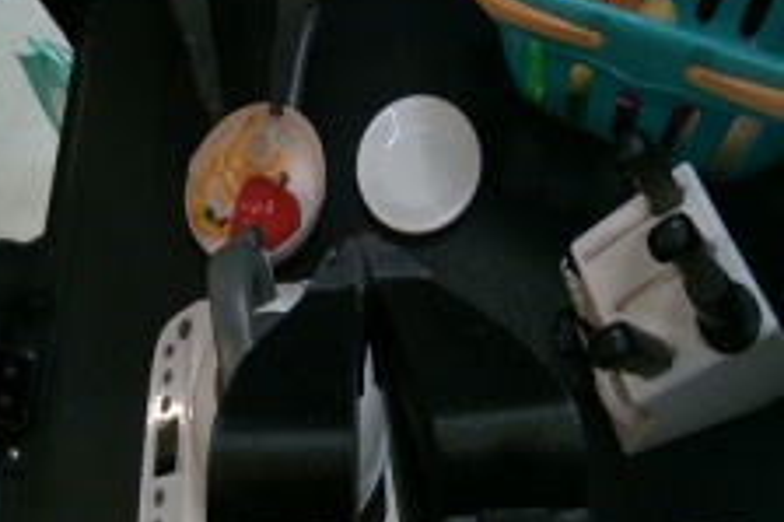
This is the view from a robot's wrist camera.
the small white plate width across = 100 millimeters
the small white plate depth from viewpoint = 461 millimeters
